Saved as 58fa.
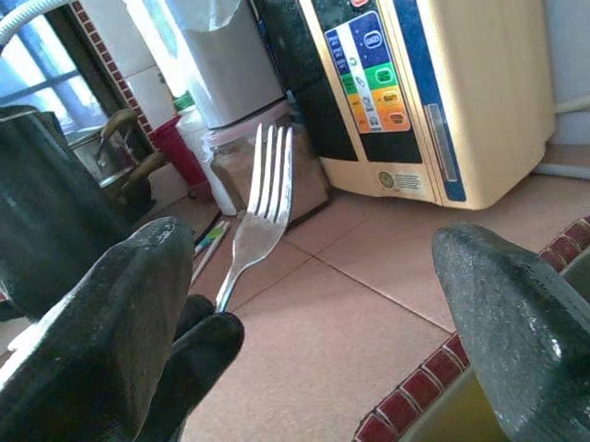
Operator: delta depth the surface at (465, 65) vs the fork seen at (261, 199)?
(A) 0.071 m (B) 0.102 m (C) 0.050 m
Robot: B
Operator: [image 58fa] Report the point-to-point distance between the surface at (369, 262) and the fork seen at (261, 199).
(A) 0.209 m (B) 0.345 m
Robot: A
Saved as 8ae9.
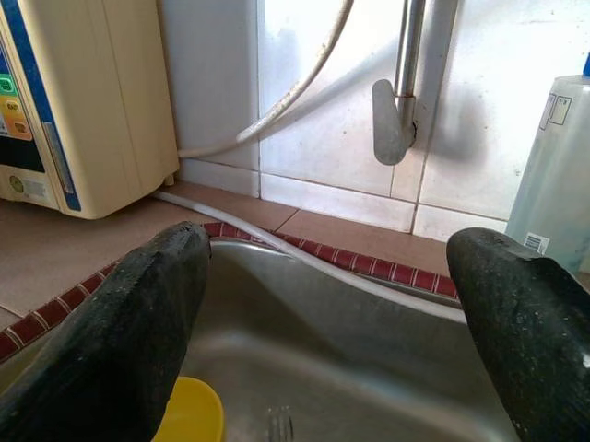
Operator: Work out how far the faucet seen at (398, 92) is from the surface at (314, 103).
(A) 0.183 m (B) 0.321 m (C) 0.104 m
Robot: C
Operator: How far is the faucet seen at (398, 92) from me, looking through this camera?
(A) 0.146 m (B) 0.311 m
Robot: B
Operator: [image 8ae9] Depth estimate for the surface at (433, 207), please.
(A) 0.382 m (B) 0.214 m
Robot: A
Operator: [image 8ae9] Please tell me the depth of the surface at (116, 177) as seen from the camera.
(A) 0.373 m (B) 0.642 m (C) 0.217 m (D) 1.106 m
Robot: A
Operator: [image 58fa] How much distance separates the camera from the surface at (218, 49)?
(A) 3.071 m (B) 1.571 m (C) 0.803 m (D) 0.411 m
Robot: D
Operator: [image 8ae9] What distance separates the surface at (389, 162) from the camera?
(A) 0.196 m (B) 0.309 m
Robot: B
